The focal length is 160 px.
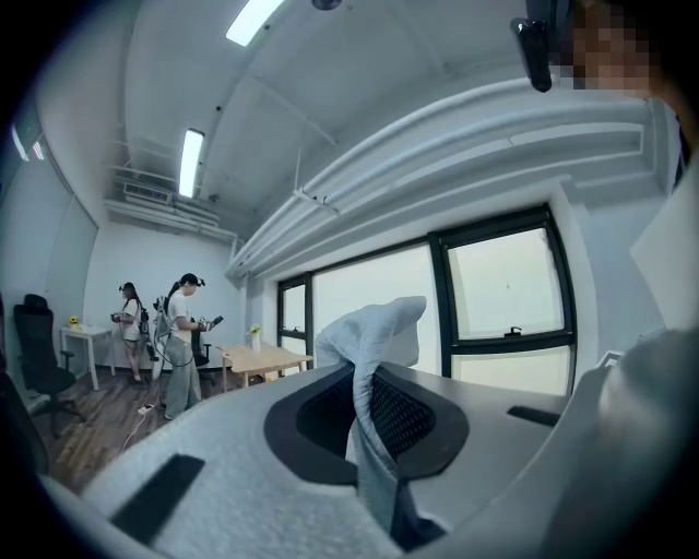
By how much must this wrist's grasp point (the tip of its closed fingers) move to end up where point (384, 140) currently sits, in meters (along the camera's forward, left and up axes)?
(0.560, -0.139, 0.747)

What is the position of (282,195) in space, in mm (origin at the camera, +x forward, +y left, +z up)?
(2365, 1170, 1351)

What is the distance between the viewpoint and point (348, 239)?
57.25 inches

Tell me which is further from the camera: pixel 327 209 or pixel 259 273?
pixel 259 273

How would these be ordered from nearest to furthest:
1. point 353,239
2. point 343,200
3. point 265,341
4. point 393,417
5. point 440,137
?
point 393,417 < point 440,137 < point 343,200 < point 353,239 < point 265,341

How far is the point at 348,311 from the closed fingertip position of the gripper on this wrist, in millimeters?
1692

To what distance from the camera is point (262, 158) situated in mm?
1849

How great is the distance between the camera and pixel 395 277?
146.6 centimetres

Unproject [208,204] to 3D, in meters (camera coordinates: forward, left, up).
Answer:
(2.349, 2.774, 1.422)

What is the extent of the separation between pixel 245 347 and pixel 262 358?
2.284ft

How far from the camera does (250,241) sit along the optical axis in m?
1.71

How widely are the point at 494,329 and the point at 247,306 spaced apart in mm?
3588

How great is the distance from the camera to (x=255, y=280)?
9.601 ft

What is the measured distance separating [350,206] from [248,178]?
215.9cm

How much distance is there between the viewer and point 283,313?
8.788ft

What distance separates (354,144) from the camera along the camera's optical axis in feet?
4.66

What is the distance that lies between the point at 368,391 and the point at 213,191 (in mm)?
3673

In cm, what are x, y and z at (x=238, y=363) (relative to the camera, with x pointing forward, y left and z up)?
(122.9, 105.9, -75.7)

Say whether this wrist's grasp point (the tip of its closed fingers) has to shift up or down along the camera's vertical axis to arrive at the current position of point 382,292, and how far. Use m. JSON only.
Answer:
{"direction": "down", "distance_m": 0.061}

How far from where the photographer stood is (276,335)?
2.58m

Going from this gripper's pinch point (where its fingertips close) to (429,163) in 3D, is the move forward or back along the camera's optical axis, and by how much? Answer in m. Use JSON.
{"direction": "forward", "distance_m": 0.682}

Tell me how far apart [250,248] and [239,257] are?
465 millimetres

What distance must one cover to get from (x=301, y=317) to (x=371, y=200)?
1852 mm

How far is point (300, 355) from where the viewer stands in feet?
5.47

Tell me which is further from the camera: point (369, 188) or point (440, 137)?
point (369, 188)

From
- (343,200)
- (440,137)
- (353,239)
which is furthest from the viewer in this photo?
(353,239)

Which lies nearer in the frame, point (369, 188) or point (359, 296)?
point (369, 188)
